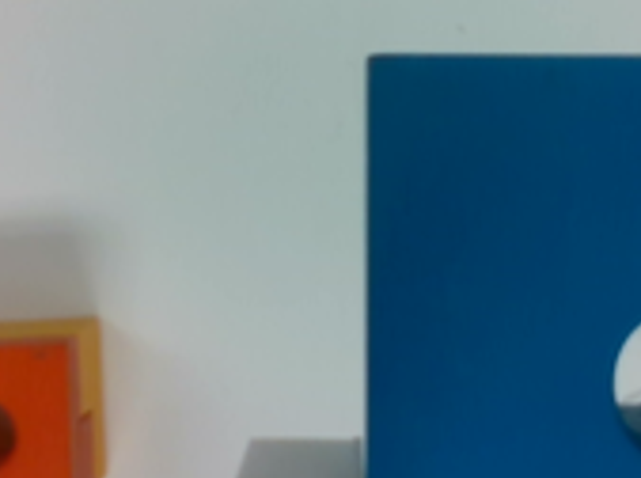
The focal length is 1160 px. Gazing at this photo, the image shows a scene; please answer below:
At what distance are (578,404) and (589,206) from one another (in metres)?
0.017

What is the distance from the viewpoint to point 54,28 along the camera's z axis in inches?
11.20

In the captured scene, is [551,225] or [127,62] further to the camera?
[127,62]

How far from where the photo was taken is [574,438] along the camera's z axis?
10.2 centimetres

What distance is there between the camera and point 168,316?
0.292m

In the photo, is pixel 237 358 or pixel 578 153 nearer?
pixel 578 153

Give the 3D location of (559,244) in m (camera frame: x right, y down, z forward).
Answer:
(0.021, 0.001, 0.100)

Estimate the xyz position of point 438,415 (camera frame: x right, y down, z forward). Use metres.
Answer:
(0.010, 0.015, 0.103)

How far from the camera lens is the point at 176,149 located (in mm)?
287

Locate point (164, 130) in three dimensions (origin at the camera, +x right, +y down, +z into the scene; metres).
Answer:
(-0.038, -0.027, 0.286)

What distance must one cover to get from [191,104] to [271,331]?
60 mm

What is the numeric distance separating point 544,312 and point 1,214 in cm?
21.4

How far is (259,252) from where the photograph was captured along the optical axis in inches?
11.38

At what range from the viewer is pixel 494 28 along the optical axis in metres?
0.279

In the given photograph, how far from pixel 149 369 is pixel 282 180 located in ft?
0.189

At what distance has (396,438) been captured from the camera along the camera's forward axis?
4.07 inches

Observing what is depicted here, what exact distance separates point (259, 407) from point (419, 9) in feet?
0.349

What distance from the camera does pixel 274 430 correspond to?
29.5 cm

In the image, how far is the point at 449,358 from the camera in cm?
10.2

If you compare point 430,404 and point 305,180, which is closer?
point 430,404

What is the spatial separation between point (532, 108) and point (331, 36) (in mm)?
186
